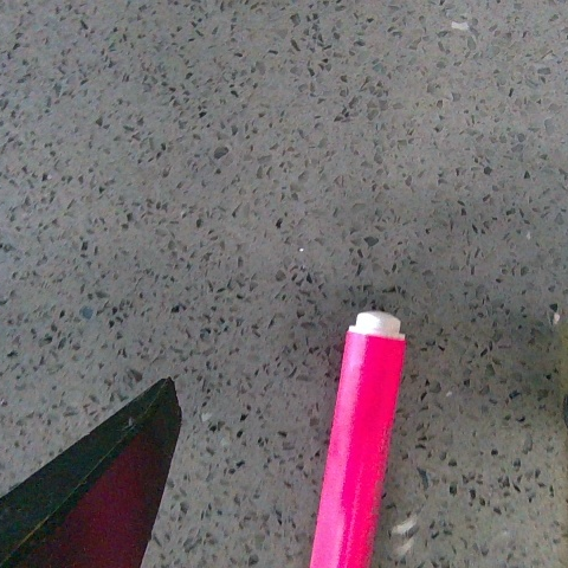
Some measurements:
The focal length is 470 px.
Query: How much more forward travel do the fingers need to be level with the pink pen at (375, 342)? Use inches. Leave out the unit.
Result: 0.8
